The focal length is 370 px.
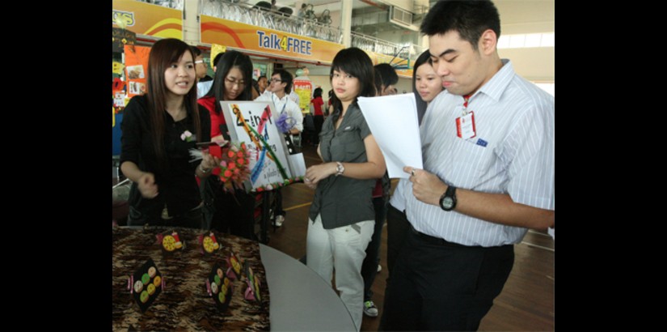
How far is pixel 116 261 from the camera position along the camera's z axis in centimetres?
106

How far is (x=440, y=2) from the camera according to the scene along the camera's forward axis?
110 centimetres

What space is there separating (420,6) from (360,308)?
1561cm

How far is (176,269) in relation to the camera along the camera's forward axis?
1.04 m

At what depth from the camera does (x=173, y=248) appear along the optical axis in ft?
3.74

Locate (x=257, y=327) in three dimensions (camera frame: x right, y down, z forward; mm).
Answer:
(-168, 357, 811)

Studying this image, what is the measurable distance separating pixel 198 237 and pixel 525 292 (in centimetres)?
235

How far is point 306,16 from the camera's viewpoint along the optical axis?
1078cm

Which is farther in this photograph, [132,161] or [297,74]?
[297,74]

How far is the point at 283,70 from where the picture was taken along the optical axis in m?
4.27

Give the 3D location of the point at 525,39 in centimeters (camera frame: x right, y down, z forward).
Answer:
(711, -470, 1362)

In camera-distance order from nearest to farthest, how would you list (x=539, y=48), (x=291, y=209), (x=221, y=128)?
(x=221, y=128)
(x=291, y=209)
(x=539, y=48)

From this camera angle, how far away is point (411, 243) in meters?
1.25

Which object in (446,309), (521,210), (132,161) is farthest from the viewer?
(132,161)

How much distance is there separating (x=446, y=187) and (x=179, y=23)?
7537mm

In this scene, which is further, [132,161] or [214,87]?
[214,87]

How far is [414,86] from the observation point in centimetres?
219

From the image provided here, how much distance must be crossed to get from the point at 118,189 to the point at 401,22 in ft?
45.7

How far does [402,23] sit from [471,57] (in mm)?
14879

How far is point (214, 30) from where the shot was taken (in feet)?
25.7

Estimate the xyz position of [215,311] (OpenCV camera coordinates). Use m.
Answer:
(-0.27, 0.34, 0.85)

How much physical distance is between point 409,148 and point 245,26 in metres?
8.30

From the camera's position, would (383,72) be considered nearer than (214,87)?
No
